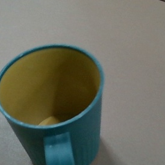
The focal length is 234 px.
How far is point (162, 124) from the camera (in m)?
0.247
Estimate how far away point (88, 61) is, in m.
0.184
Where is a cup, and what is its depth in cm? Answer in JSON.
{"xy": [50, 109], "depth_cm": 25.6}
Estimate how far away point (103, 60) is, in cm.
31.4
